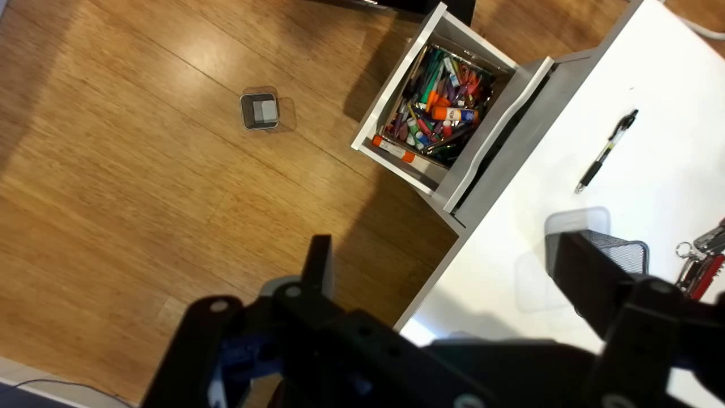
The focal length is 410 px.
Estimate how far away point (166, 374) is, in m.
0.087
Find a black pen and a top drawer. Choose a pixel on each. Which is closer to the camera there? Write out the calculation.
Black pen: at (625, 122), depth ≈ 59.8 cm
Top drawer: at (442, 182), depth ≈ 84.5 cm
Compare the depths: 59.8 < 84.5
Closer: black pen
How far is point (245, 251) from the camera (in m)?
1.364
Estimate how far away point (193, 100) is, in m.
1.234
